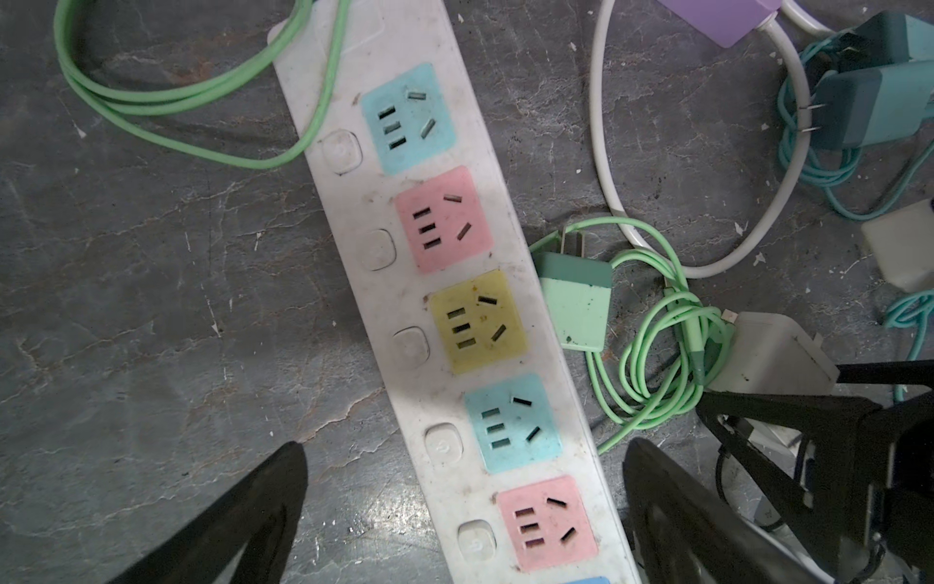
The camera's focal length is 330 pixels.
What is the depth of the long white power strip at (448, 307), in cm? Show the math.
Physical span ≈ 7.7 cm
Edges: (368, 335), (537, 277)
Span in the image = √((537 − 368)² + (335 − 277)²) = 179 px
Depth = focal length × physical span / span in the image = 330 × 7.7 / 179 = 14.2 cm
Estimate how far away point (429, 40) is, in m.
0.135
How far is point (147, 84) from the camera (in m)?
0.158
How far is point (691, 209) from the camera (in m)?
0.215
